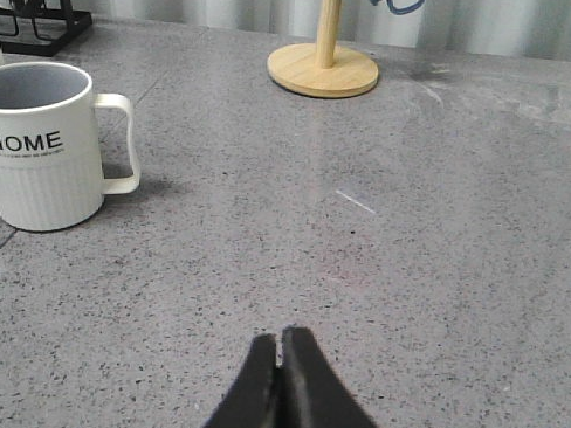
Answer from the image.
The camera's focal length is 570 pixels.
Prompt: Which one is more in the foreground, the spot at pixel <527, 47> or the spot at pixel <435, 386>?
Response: the spot at pixel <435, 386>

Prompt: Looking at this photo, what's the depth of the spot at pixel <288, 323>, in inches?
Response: 13.9 inches

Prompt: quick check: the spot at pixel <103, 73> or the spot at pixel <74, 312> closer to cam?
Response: the spot at pixel <74, 312>

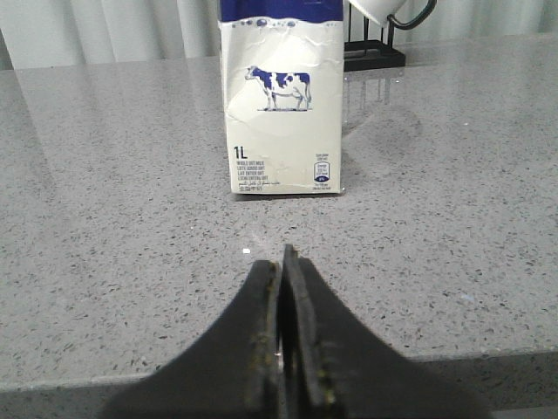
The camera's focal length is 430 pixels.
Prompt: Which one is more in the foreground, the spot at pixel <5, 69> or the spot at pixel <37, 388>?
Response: the spot at pixel <37, 388>

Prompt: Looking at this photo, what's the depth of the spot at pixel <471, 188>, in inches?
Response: 11.3 inches

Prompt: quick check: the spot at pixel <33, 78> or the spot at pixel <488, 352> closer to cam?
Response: the spot at pixel <488, 352>

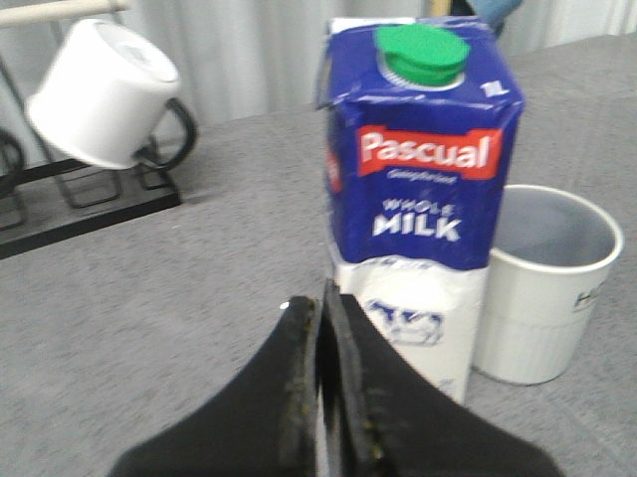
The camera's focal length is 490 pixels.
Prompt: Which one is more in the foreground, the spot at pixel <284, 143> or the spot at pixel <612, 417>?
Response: the spot at pixel <612, 417>

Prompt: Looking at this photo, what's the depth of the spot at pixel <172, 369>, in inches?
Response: 12.6 inches

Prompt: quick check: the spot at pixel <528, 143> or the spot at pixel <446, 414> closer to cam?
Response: the spot at pixel <446, 414>

